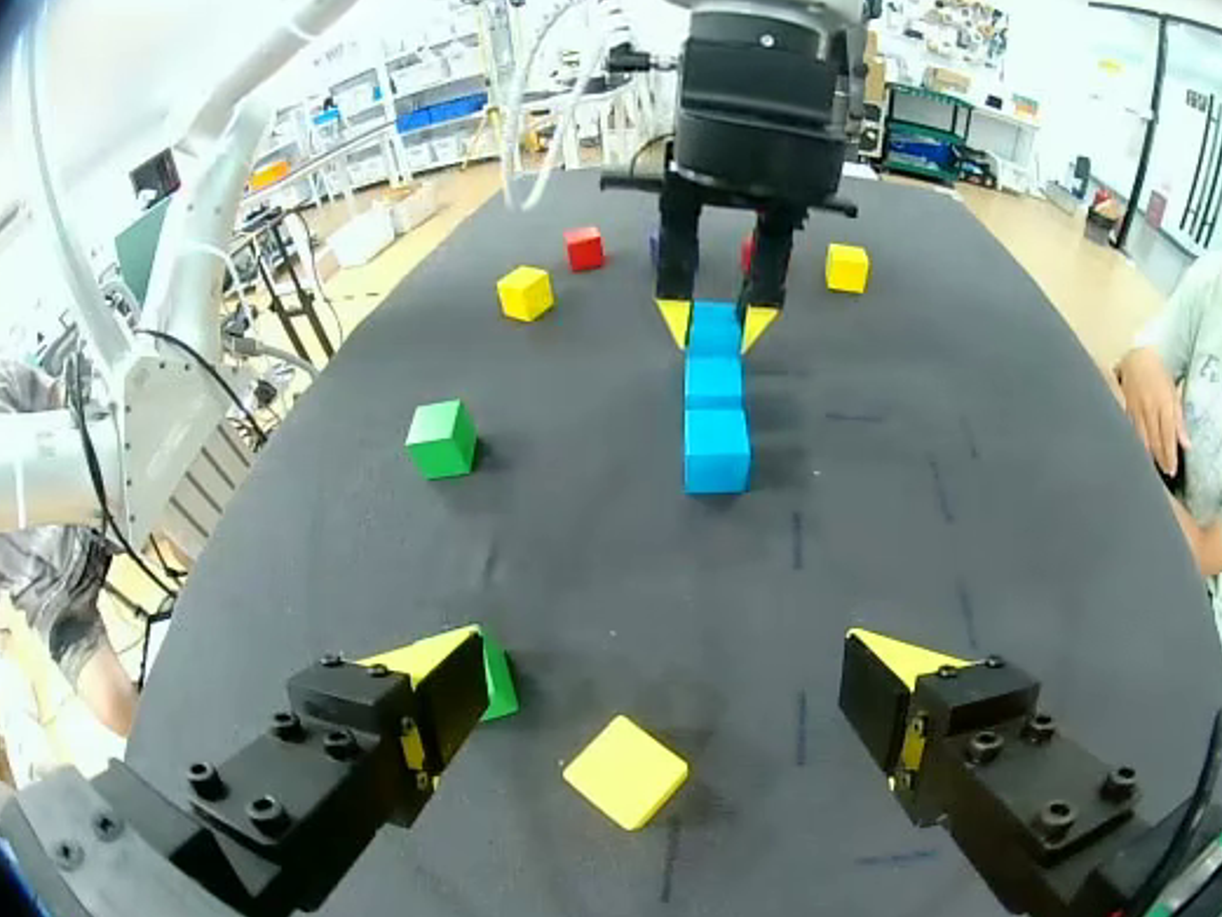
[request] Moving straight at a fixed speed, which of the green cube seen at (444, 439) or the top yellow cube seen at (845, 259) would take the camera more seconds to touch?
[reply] the top yellow cube
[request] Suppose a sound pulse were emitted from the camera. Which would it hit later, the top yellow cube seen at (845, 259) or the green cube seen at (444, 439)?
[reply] the top yellow cube
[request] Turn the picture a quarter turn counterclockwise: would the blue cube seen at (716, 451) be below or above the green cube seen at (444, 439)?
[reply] above
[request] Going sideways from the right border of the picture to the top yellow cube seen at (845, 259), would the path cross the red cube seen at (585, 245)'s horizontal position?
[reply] no
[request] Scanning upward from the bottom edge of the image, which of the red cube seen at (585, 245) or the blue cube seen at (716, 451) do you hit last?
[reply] the red cube
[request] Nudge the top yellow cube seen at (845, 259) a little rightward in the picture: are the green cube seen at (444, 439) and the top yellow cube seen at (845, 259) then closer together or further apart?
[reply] further apart
